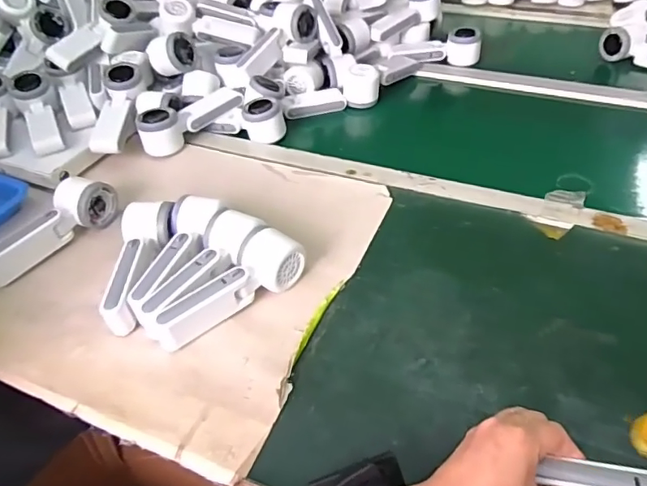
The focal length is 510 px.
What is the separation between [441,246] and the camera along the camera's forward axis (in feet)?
1.959

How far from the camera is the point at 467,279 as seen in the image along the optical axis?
0.561m

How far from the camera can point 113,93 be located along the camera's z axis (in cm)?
78.1

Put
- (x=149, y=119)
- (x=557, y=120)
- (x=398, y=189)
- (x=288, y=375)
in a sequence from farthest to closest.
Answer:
1. (x=557, y=120)
2. (x=149, y=119)
3. (x=398, y=189)
4. (x=288, y=375)

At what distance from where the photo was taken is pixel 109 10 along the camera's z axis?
0.844 metres

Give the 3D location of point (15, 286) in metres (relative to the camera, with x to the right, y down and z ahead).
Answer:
(-0.346, 0.049, 0.575)

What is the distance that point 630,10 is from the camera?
38.66 inches

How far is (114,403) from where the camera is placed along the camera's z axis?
1.532ft

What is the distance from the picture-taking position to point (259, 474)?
16.29 inches

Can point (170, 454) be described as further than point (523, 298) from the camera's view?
No

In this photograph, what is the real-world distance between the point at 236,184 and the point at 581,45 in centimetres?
98.7

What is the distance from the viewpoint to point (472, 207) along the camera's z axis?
639 millimetres

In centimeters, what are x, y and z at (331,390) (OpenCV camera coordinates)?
(0.7, 13.4, 46.6)

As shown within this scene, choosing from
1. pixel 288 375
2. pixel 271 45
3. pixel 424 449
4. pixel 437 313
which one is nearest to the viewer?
pixel 424 449

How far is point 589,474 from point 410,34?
2.715 feet

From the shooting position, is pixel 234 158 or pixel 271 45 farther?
pixel 271 45

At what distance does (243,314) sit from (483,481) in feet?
0.928

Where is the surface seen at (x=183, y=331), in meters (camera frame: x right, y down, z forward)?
(-0.133, 0.085, 0.490)

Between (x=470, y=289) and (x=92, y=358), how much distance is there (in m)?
0.391

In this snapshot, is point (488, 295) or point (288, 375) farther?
point (488, 295)

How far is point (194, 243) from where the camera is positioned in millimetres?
561

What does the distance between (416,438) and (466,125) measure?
68.40 inches
